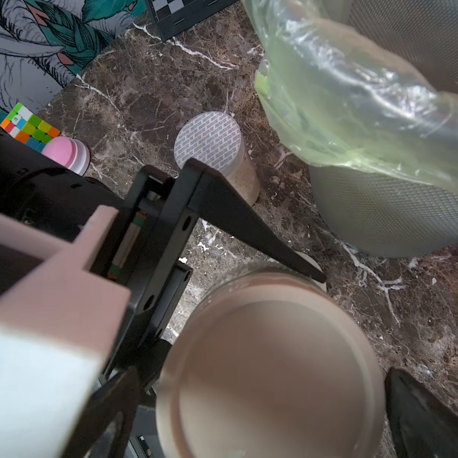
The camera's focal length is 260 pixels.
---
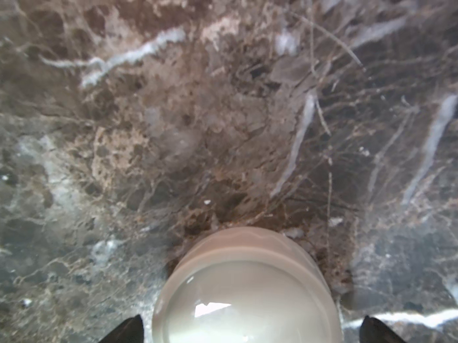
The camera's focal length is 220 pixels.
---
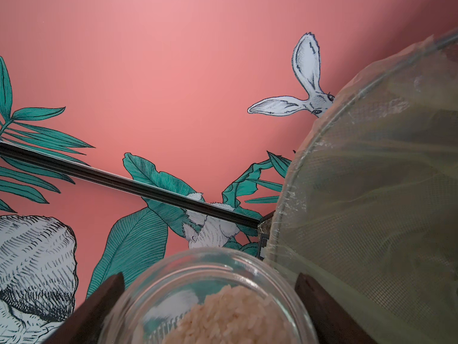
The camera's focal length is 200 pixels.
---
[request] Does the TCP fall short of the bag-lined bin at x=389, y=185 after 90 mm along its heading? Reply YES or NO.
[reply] YES
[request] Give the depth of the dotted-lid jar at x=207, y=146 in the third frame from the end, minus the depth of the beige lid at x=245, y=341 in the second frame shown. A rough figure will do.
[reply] 209 mm
